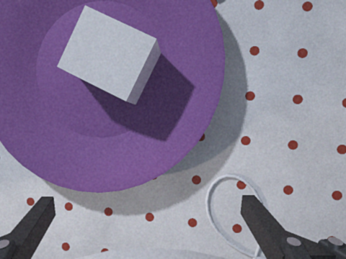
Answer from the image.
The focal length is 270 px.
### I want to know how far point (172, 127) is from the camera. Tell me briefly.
Around 25.3 cm.

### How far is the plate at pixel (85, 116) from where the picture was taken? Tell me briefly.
Approximately 26.6 cm.

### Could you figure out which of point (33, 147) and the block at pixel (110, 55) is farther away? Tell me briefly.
Point (33, 147) is farther.

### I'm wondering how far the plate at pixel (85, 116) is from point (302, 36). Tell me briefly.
21.9 cm

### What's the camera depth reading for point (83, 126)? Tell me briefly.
Its depth is about 26.6 cm.

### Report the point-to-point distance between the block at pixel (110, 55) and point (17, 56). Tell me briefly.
roughly 11.5 cm

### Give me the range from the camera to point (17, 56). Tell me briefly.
That's 26.1 cm.

